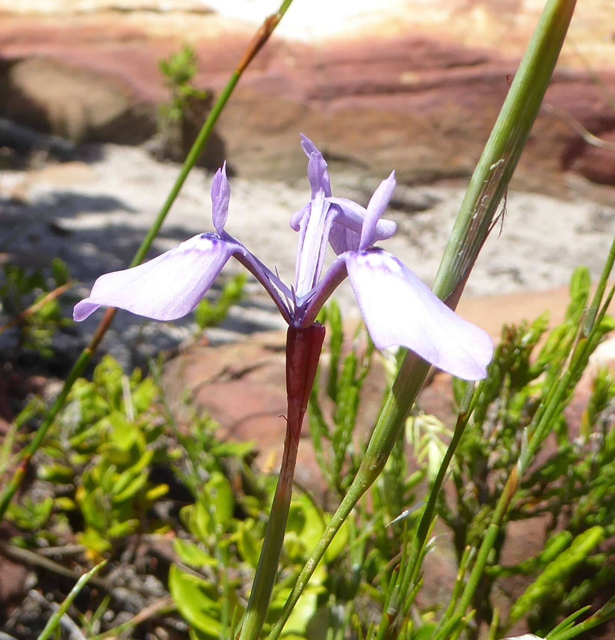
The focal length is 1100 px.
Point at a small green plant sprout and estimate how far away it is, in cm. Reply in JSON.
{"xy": [180, 94], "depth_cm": 99.5}
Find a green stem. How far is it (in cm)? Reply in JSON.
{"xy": [437, 486], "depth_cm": 19.3}
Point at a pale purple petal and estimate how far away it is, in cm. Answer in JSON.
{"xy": [162, 281], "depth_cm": 16.2}
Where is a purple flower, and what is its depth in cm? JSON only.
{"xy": [300, 303], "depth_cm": 17.6}
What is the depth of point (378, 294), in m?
0.154
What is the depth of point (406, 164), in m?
1.031
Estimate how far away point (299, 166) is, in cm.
102.0
